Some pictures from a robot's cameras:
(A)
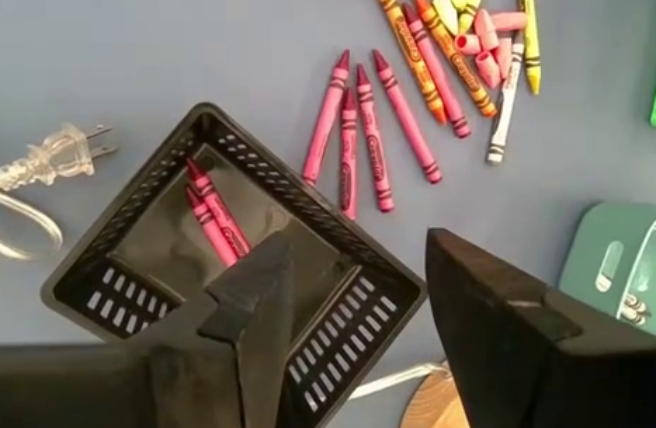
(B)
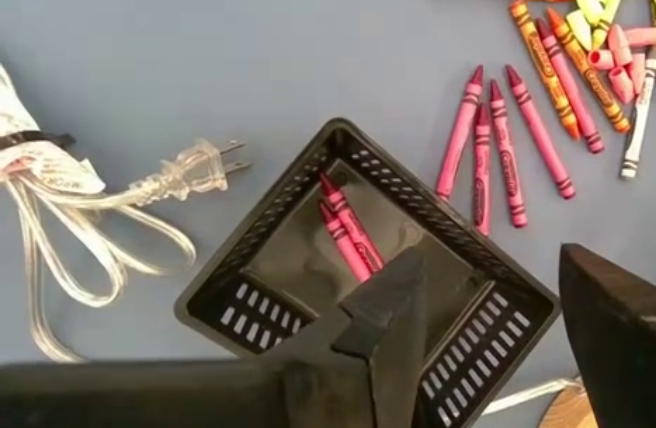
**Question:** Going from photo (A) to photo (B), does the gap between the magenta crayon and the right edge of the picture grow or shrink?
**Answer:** Shrink.

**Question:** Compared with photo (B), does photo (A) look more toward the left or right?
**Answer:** Right.

